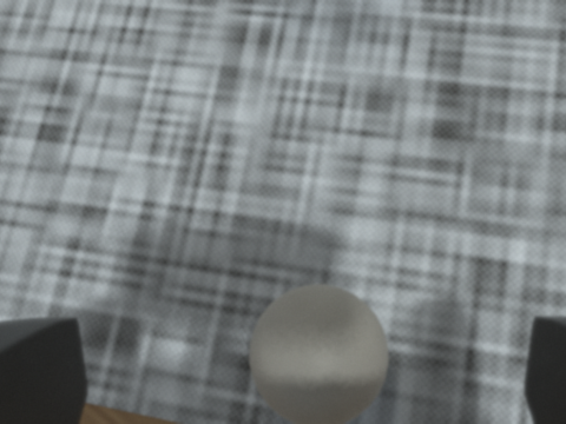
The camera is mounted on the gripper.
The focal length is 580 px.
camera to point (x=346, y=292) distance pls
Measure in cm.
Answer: About 16.5 cm
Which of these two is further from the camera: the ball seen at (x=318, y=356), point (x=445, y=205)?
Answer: Point (x=445, y=205)
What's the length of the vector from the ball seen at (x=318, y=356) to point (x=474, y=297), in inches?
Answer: About 2.5 in
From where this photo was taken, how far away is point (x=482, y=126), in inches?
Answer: About 7.8 in
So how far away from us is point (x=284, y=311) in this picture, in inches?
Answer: About 6.2 in
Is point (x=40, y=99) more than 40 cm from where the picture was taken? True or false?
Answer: False
